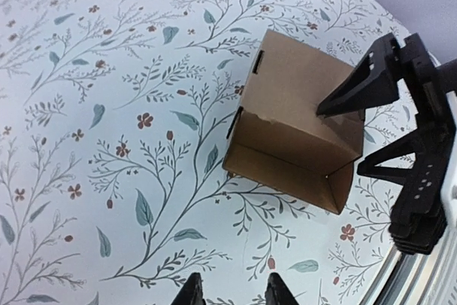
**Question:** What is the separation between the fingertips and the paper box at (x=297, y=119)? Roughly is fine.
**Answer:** Roughly 140 mm.

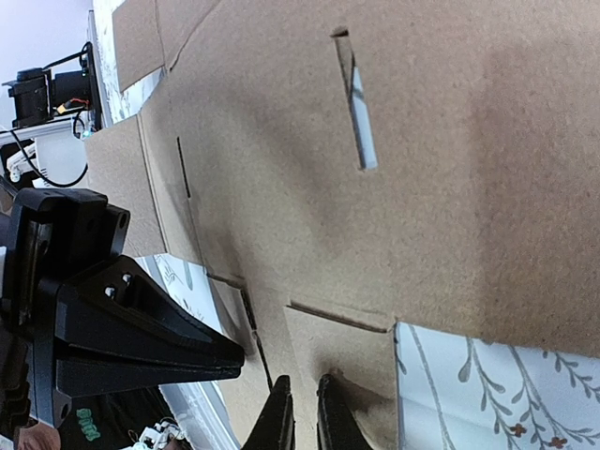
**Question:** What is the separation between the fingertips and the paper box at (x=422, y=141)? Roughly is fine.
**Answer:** Roughly 80 mm.

